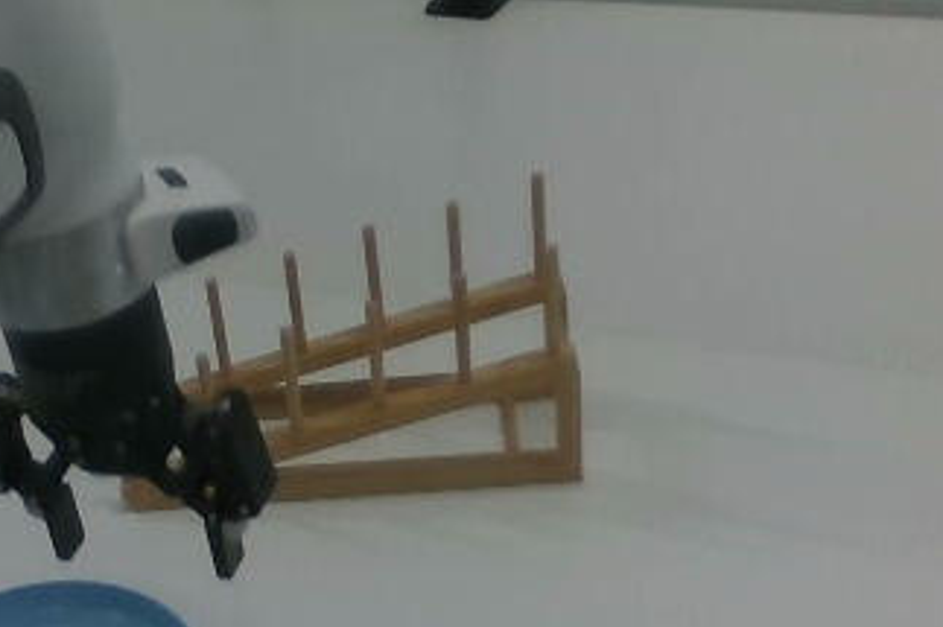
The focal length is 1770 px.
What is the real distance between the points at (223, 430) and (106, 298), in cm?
8.8
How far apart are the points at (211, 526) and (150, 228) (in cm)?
16.4
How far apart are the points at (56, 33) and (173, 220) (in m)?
0.107
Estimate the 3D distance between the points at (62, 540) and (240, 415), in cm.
13.8
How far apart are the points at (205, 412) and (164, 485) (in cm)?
4.5
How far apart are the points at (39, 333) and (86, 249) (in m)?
0.059
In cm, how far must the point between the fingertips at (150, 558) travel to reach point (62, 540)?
4.6
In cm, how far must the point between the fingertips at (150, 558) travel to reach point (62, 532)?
4.7
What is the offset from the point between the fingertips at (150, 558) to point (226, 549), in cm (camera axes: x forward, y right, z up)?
-3.6, 3.8, 0.8
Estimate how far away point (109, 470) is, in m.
0.860
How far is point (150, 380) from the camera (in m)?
0.812
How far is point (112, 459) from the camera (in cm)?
85.4
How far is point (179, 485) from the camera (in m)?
0.839
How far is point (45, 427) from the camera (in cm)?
85.9
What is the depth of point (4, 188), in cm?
69.6
